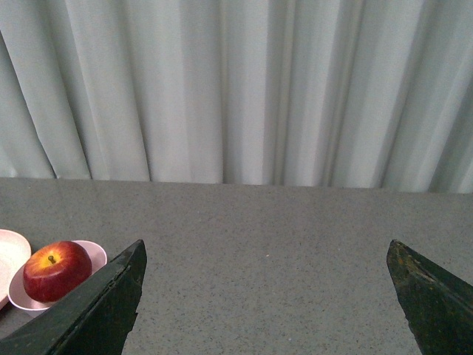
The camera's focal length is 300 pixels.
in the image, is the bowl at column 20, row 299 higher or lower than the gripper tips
lower
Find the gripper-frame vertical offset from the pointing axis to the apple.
8.3 in down
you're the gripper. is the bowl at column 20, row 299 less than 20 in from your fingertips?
yes
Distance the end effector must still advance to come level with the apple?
7.5 in
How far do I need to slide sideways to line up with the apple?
9.2 in to the left
